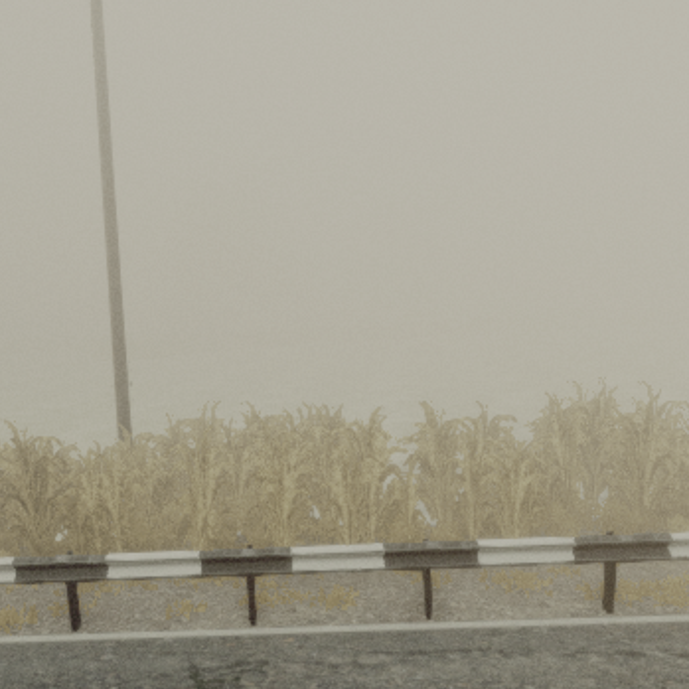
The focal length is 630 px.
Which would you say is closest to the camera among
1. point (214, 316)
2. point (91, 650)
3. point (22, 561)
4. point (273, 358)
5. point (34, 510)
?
point (91, 650)

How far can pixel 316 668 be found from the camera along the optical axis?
5575 millimetres

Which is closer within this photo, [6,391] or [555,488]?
[555,488]

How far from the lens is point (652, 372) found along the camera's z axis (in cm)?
3396

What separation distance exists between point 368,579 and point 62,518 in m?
4.92

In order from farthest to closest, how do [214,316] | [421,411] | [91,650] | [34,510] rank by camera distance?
[214,316]
[421,411]
[34,510]
[91,650]

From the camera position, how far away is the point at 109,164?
12.8 metres

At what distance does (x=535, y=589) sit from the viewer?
7675 millimetres

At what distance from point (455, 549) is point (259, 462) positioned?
3886 millimetres

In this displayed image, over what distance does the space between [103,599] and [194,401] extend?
23.3 m

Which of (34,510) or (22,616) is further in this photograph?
(34,510)

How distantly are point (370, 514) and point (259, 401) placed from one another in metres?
20.7

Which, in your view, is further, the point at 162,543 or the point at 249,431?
the point at 249,431

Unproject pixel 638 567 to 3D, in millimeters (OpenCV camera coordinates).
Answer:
(3825, 2972, 8286)

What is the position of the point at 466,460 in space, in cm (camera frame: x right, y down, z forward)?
(183, 183, 961)

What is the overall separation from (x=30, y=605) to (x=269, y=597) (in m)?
3.08

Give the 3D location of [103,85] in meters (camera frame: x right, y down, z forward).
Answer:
(-4.78, -4.96, 12.84)

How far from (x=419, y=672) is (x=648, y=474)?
5942 millimetres

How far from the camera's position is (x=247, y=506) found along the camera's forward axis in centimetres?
974

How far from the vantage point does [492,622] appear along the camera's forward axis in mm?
6532

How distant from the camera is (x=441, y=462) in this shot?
10.5 metres
